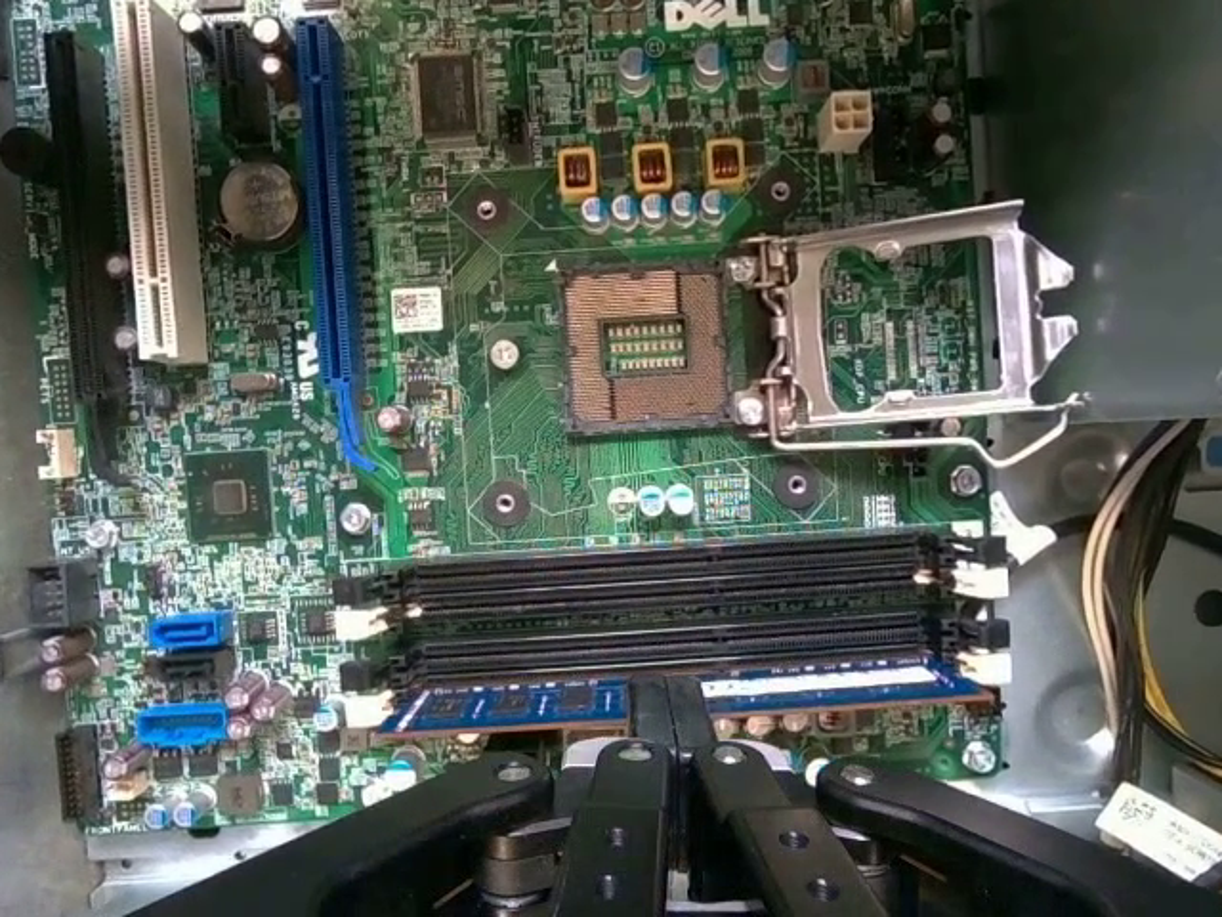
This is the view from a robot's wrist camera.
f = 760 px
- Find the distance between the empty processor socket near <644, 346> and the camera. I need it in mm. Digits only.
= 192
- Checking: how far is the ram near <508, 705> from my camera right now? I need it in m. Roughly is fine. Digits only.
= 0.18
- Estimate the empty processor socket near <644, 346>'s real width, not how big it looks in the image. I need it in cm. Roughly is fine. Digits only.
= 4
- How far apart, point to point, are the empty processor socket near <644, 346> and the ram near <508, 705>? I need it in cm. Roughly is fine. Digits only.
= 9
